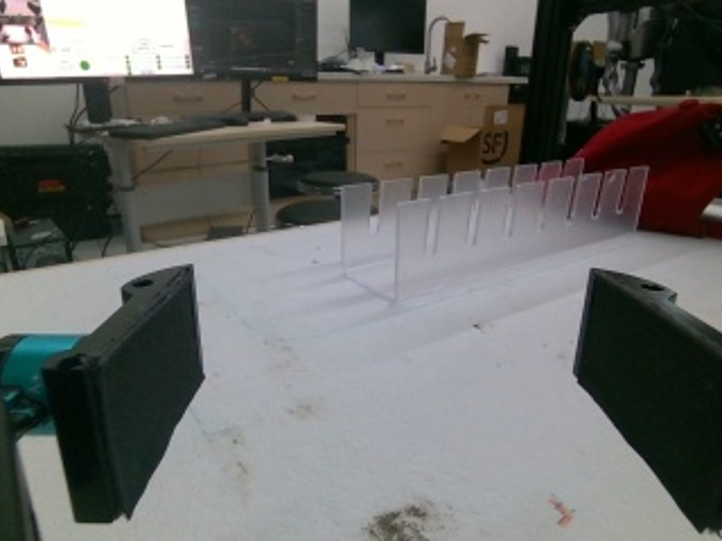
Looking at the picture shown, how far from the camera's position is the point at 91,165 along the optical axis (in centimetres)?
220.0

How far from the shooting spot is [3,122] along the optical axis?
2.495 metres

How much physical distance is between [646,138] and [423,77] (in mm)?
2826

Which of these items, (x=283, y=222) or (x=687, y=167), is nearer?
(x=687, y=167)

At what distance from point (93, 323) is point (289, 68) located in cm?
185.8

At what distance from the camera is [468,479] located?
18.2 cm

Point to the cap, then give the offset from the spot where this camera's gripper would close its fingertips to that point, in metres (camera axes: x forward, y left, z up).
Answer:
(687, 158), offset (0.364, -0.306, 0.114)

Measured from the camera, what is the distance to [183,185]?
194.7 centimetres

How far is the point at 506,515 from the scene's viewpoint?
0.548 ft

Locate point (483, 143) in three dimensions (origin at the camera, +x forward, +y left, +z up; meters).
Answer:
(3.105, -0.768, 0.801)

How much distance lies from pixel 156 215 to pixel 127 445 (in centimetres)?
200.9

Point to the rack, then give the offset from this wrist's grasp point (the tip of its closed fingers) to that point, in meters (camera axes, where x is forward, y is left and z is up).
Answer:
(495, 219), offset (0.246, -0.092, 0.044)

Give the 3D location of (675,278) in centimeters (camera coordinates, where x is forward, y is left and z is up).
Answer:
(37.9, -23.8, -0.6)

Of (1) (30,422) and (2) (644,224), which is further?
(2) (644,224)

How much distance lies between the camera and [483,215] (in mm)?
351

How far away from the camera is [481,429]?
20.9cm

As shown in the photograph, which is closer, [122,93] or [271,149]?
[122,93]

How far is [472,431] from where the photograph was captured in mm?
207

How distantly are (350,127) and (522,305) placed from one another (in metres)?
2.796
